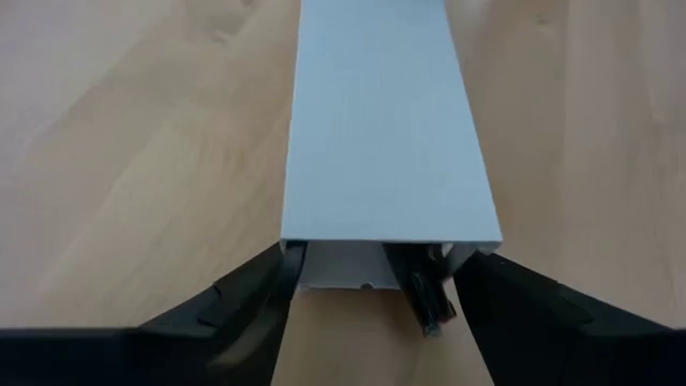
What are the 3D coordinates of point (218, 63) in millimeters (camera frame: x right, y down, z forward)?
(-62, -65, 170)

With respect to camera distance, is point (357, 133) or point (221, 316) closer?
point (221, 316)

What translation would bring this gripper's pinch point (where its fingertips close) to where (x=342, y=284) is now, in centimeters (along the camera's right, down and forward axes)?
(-1.1, 1.0, 0.3)

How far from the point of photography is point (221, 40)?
0.178 m

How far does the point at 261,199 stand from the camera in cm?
13.6

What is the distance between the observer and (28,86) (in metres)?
0.155

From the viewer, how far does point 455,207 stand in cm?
8.2

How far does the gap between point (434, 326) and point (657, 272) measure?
0.332ft

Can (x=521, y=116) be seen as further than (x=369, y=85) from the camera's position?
Yes

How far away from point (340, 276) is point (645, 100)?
7.40 inches

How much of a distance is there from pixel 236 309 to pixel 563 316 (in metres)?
0.059

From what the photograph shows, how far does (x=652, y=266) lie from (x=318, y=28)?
15.3cm

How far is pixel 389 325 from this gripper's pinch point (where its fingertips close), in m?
0.026

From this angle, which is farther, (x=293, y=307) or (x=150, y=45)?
(x=150, y=45)

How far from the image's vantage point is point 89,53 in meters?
0.168

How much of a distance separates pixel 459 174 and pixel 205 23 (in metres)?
0.167

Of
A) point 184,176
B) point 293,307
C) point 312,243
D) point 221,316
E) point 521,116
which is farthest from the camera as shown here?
point 521,116

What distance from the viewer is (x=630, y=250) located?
135 millimetres

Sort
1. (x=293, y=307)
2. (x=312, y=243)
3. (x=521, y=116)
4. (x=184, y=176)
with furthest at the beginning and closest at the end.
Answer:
(x=521, y=116), (x=184, y=176), (x=293, y=307), (x=312, y=243)

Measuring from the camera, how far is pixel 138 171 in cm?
13.8

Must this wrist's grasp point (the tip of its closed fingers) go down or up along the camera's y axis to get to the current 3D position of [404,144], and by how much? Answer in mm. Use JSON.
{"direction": "up", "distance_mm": 33}

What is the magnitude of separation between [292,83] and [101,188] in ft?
0.303

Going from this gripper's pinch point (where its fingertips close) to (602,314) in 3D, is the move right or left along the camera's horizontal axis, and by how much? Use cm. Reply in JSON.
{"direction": "right", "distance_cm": 3.6}

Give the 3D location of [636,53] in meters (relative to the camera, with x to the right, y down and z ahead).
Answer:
(0.168, -0.082, 0.198)

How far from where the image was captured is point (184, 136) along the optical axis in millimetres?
147

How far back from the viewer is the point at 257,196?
0.136m

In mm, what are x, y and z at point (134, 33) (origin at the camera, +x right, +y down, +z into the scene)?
(-108, -83, 177)
